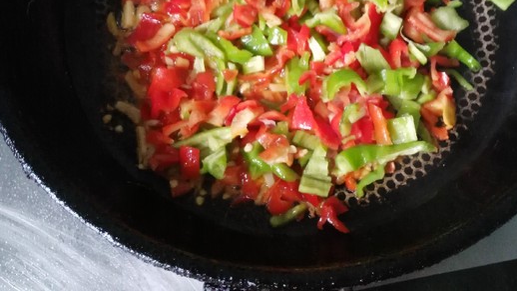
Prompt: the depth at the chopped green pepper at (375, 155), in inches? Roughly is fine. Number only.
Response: 13

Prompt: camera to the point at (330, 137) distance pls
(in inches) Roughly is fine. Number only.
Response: 14

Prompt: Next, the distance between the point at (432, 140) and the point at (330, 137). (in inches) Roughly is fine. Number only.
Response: 2

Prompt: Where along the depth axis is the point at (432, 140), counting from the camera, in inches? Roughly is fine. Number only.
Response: 14

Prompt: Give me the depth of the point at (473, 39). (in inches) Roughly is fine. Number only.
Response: 15

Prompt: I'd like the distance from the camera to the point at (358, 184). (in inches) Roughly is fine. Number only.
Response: 14

